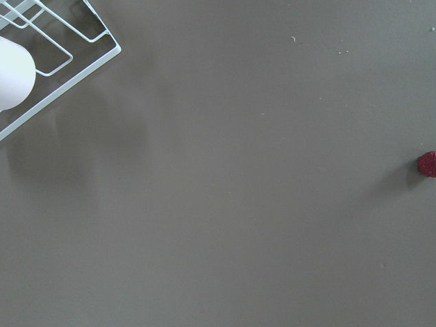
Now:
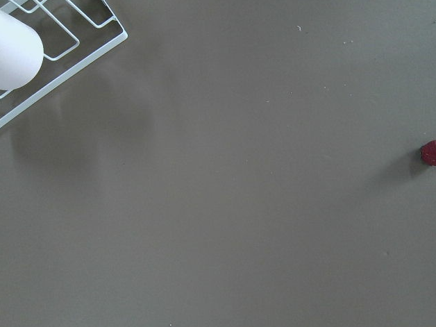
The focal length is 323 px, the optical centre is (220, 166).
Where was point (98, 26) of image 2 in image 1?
[91, 40]
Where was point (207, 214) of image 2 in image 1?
[204, 228]
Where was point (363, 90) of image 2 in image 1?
[359, 101]
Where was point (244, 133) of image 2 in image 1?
[239, 146]
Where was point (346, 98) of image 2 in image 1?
[342, 109]
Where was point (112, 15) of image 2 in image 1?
[105, 29]
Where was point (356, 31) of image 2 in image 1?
[351, 41]
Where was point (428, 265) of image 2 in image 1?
[426, 277]
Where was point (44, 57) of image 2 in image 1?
[38, 73]
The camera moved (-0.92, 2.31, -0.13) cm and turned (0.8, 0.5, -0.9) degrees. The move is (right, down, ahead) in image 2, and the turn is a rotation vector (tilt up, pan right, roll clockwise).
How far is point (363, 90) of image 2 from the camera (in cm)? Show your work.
In image 1: (359, 101)
Lens distortion: small
With the camera's turn undone = (359, 101) rotated by (-0.8, -0.5, 0.9) degrees = (356, 108)
Shift in y = 108 - 90 = 18 px
Pixels from centre = 108 - 166 = -58 px
Depth = (focal length * move down - pixels from centre * move ahead) / shift = (323 * 2.31 - (-58) * (-0.13)) / 18 = (746.13 - 7.54) / 18 = 738.59 / 18 = 41.0 cm
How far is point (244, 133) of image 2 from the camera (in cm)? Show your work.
In image 1: (239, 146)
Lens distortion: small
With the camera's turn undone = (239, 146) rotated by (-0.8, -0.5, 0.9) degrees = (236, 151)
Shift in y = 151 - 133 = 18 px
Pixels from centre = 151 - 166 = -15 px
Depth = (focal length * move down - pixels from centre * move ahead) / shift = (323 * 2.31 - (-15) * (-0.13)) / 18 = (746.13 - 1.95) / 18 = 744.18 / 18 = 41.3 cm
